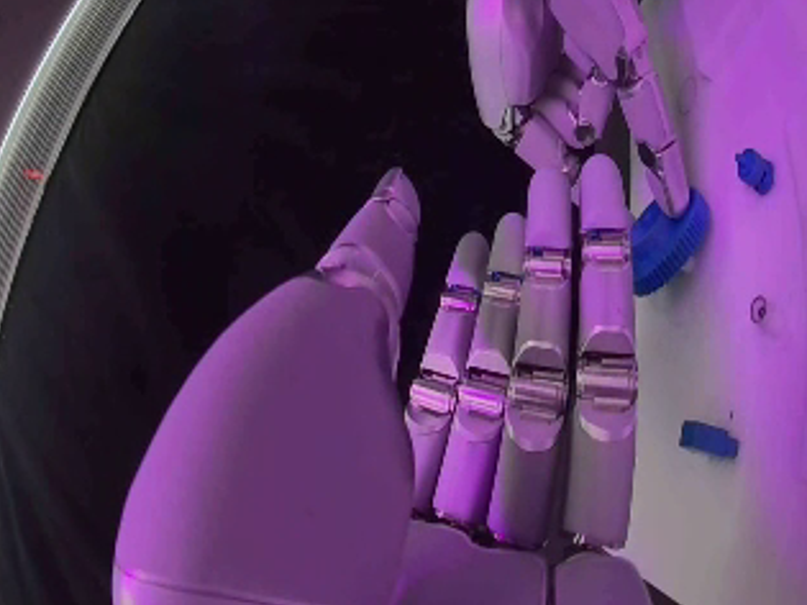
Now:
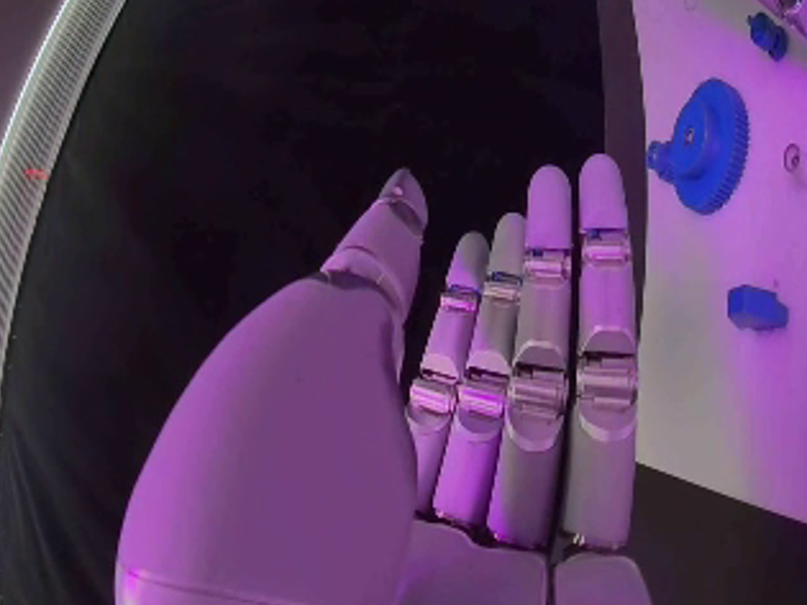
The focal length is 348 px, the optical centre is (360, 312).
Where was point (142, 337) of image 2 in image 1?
[130, 349]
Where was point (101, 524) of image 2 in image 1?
[80, 528]
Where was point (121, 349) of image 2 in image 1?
[109, 359]
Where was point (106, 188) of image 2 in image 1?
[103, 195]
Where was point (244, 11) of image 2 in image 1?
[249, 35]
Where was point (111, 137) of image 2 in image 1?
[111, 144]
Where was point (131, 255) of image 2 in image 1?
[125, 266]
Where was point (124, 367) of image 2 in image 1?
[111, 377]
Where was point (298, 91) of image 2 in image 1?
[296, 122]
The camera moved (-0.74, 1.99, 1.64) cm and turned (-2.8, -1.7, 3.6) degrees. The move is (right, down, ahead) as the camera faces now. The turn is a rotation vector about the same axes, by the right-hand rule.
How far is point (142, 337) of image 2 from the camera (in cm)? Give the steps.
Match in image 1: (130, 349)
Lens distortion: too large to triangulate
Depth ≈ 68.7 cm
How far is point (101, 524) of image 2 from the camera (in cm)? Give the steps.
Match in image 1: (80, 528)
Lens distortion: too large to triangulate
Depth ≈ 64.5 cm
